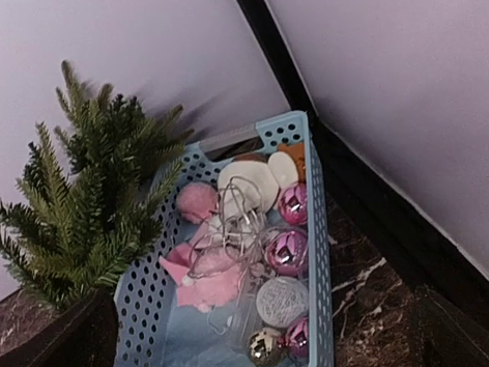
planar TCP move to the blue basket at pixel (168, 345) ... 104 millimetres to the left; 268 millimetres down
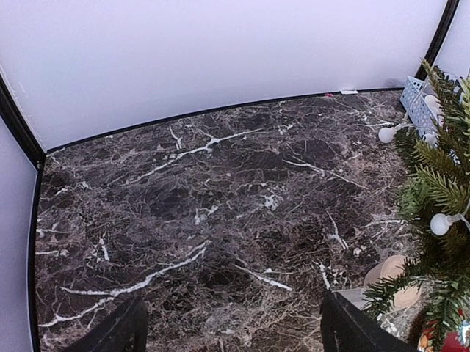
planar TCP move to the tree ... 143 millimetres to the right; 24 millimetres up
